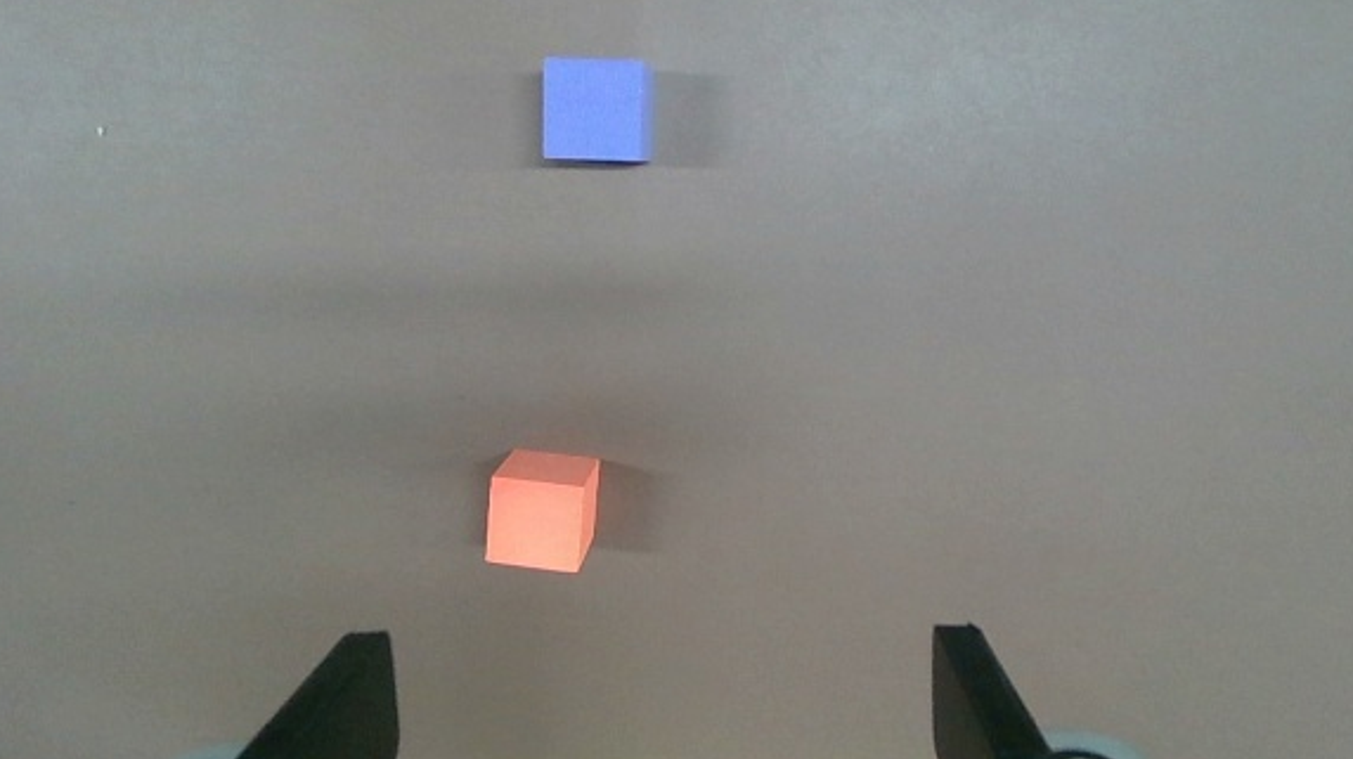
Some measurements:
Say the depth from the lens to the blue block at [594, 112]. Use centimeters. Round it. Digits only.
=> 55
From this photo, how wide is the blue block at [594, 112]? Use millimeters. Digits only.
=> 63
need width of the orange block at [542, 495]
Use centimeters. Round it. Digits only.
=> 7
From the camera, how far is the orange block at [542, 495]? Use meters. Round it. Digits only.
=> 0.60
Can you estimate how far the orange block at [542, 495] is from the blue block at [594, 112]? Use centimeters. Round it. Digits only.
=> 25
